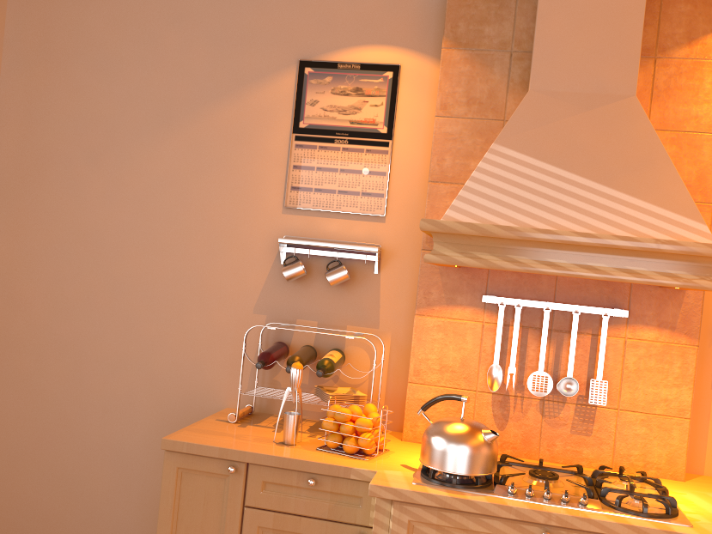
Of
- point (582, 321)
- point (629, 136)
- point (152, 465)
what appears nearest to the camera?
point (629, 136)

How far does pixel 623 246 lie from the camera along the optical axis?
219 cm

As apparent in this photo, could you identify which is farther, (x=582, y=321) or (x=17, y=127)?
(x=17, y=127)

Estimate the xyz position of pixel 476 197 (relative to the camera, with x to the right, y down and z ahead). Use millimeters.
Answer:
(373, -217, 2365)

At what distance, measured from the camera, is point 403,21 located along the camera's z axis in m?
3.03

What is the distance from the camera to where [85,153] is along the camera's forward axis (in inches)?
129

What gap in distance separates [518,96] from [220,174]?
1.24 meters

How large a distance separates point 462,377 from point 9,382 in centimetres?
198

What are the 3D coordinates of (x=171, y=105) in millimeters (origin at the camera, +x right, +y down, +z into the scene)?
(-777, -681, 3207)

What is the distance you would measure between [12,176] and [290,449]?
5.97 feet

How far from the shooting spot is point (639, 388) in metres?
2.70

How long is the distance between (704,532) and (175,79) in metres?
2.55

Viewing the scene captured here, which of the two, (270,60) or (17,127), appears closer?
(270,60)

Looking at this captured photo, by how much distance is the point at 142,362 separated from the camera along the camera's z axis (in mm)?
3212

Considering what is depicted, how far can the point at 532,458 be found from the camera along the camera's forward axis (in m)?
2.76

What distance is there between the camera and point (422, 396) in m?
2.84

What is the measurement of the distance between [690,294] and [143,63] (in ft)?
7.72

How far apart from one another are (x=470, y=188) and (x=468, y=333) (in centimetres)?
66

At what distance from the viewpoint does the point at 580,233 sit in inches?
87.1

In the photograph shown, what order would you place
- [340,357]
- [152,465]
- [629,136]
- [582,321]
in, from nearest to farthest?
[629,136], [582,321], [340,357], [152,465]

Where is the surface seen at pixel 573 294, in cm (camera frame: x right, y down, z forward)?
(78, 10, 275)

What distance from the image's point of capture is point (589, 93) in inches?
98.7

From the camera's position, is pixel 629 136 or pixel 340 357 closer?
pixel 629 136
